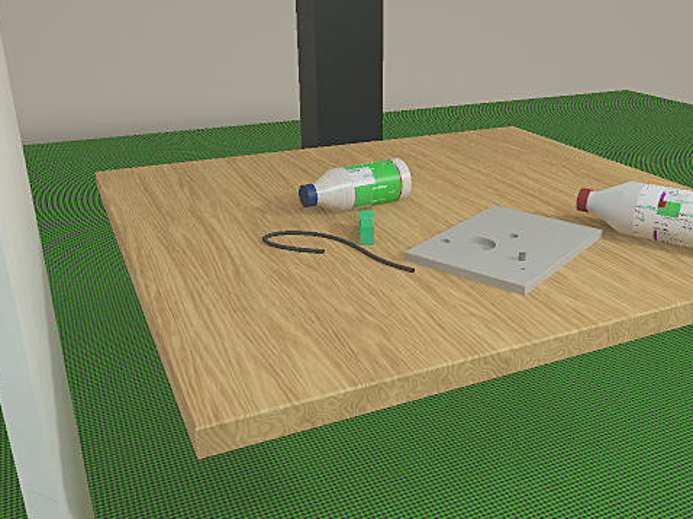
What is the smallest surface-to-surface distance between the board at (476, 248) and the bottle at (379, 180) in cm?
11

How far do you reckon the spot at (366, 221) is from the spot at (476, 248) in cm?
14

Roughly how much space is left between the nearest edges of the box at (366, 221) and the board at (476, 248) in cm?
6

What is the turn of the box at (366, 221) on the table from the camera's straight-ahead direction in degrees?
0

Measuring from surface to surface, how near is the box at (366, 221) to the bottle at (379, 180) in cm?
4

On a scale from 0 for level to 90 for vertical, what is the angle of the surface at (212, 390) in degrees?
0

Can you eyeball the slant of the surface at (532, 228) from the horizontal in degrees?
0

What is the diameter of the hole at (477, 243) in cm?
4

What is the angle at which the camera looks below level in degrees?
23

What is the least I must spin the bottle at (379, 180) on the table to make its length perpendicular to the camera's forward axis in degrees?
30

